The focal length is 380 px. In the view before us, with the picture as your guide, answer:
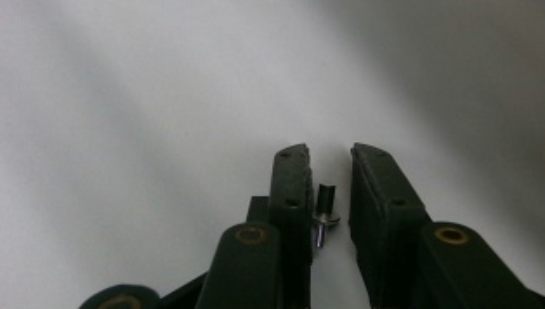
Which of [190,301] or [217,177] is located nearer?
[190,301]

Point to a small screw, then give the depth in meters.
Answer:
(325, 209), 0.092 meters

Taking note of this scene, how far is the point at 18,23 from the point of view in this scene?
131mm

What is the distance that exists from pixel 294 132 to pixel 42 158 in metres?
0.080

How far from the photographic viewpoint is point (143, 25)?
0.127 metres

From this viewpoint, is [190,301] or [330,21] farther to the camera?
[330,21]

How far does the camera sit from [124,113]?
0.123 metres

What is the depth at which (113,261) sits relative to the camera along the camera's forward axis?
0.116 meters

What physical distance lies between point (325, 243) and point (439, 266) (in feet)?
0.136

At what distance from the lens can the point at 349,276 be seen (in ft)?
0.356

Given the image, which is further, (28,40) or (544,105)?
(28,40)

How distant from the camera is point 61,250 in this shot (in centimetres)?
11.8

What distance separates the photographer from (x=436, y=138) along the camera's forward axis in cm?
11.1

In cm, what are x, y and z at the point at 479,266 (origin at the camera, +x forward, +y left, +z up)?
(5.9, -3.4, -1.8)

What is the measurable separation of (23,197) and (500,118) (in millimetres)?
149

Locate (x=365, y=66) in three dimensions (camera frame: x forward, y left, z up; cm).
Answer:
(11.7, -2.9, 2.8)

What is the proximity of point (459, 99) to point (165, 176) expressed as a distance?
9.3 centimetres

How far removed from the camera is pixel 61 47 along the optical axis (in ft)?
0.421
